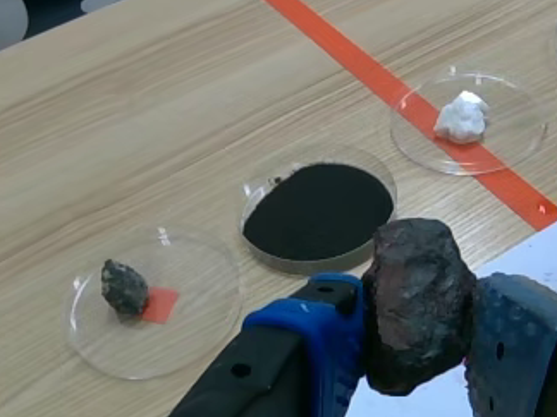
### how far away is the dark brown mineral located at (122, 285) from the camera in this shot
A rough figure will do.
Measured from the camera, the dark brown mineral located at (122, 285) is 0.33 m away.

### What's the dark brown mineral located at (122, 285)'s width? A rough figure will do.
The dark brown mineral located at (122, 285) measures 0.02 m across.

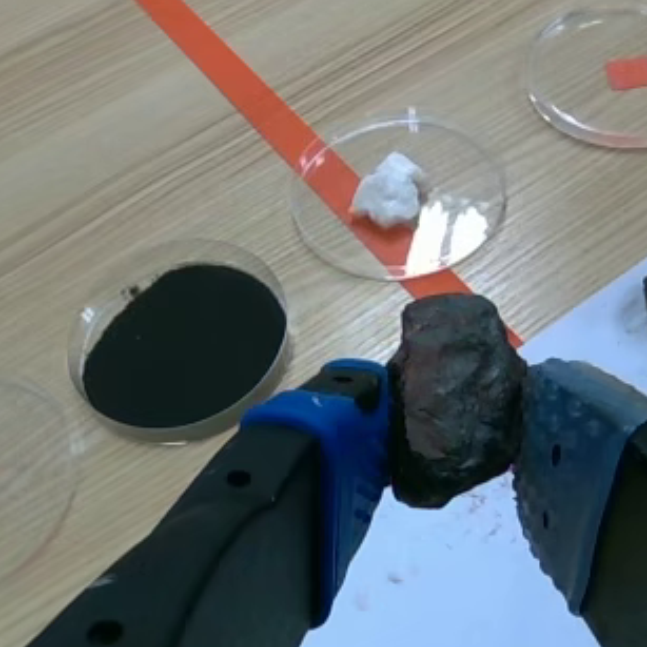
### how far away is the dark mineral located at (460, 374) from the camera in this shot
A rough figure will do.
Measured from the camera, the dark mineral located at (460, 374) is 0.13 m away.

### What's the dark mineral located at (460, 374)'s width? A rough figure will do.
The dark mineral located at (460, 374) measures 0.02 m across.

